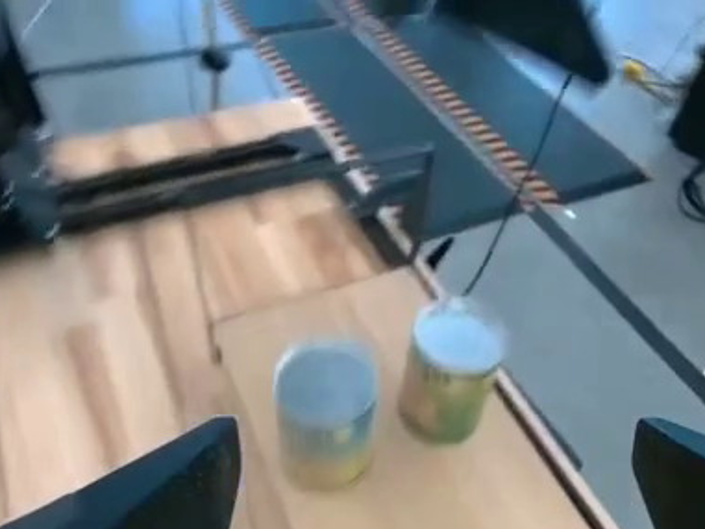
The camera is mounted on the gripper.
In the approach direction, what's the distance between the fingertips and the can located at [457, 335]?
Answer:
11.9 inches.
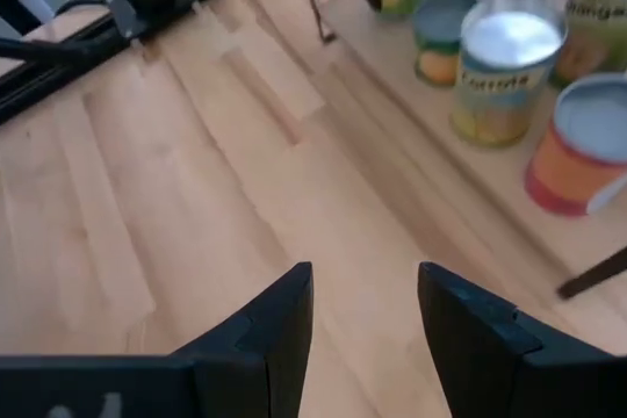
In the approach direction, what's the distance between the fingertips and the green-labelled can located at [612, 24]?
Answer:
7.9 inches.
